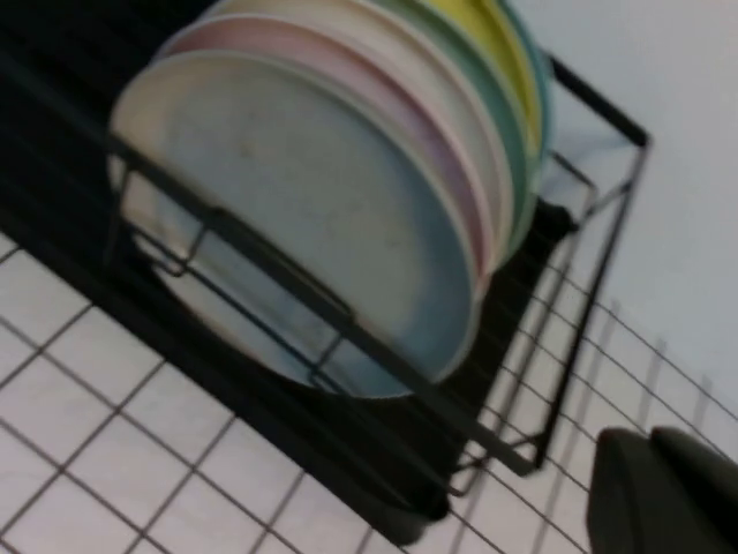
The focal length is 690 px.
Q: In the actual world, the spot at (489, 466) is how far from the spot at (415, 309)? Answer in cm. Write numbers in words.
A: Eighteen centimetres
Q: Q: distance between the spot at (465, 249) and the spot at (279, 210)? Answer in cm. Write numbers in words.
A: Ten centimetres
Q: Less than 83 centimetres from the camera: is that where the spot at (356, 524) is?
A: Yes
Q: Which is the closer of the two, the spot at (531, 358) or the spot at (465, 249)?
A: The spot at (465, 249)
